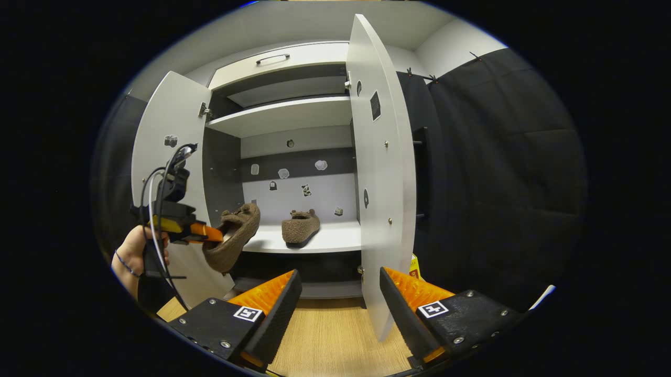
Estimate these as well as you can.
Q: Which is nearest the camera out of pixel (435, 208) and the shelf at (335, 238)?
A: The shelf at (335, 238).
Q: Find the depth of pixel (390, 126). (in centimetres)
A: About 16.2 centimetres.
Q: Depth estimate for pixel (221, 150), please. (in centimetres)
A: About 51.7 centimetres.
